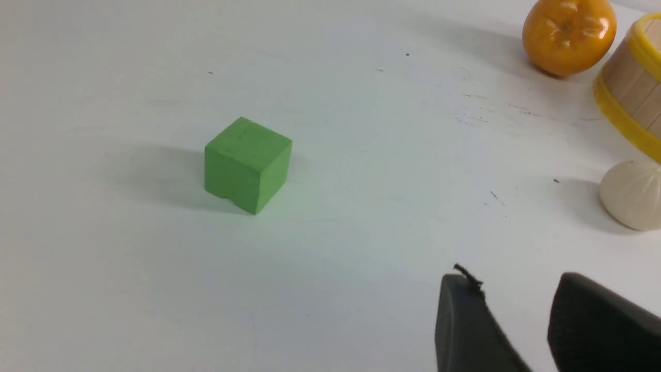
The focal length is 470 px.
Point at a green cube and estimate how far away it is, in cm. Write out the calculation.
Position in the image: (248, 165)
Opposite edges: (227, 199), (264, 126)
Size in pixels = √((264 - 227)² + (199 - 126)²) = 82 px
True size ≈ 4.7 cm
Distance = focal length · true size / size in pixels = 470 · 4.7 / 82 = 26.9 cm
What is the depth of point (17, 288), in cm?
21.2
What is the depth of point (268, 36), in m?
0.42
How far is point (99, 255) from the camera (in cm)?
23.2
